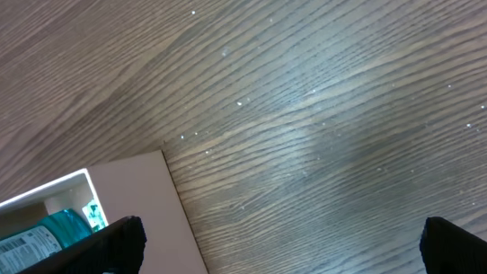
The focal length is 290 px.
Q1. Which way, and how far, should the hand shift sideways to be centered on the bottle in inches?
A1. Left 9.8 inches

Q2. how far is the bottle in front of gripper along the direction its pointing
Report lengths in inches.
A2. 7.0 inches

